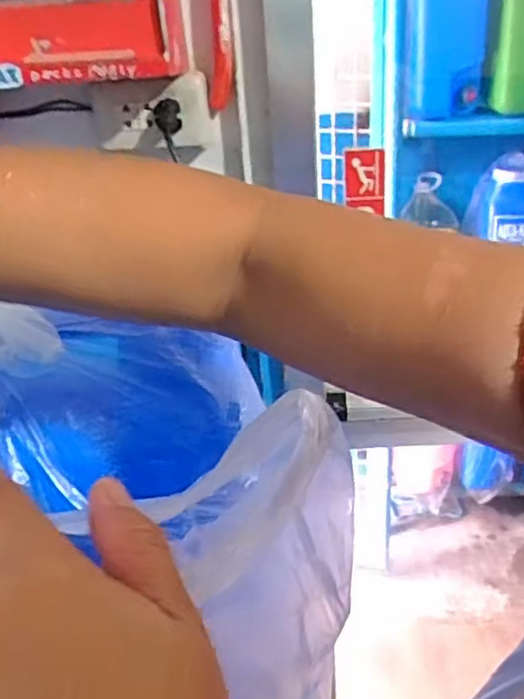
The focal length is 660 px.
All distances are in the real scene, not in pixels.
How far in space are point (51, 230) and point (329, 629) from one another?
0.644 ft

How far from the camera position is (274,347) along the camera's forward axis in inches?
12.95

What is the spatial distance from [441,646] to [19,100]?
168.4 centimetres

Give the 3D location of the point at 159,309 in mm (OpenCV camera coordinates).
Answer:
(-48, -18, 325)

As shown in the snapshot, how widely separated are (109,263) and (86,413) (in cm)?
16.5

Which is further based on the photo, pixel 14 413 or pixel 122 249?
pixel 14 413

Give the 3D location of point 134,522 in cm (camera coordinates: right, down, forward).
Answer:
(-3.8, 5.1, 19.6)

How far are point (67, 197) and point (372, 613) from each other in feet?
6.06

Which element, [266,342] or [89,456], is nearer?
[266,342]

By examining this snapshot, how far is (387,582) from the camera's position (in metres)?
1.98

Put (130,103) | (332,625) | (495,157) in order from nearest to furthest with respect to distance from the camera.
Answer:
(332,625)
(130,103)
(495,157)

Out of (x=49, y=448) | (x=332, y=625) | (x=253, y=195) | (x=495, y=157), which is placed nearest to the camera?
(x=332, y=625)

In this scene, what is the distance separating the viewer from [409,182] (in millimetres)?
1922

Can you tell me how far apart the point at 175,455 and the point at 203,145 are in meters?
0.45

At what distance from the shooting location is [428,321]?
27.0 cm

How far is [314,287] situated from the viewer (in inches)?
12.06

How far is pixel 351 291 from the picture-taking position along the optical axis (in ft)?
0.99

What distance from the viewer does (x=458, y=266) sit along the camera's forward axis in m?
0.27

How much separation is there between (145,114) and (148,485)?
0.47m

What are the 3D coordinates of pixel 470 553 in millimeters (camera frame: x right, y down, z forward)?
(671, 659, 2043)

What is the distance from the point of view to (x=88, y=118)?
81.3cm

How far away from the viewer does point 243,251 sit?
12.25 inches

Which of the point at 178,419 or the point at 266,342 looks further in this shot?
the point at 178,419
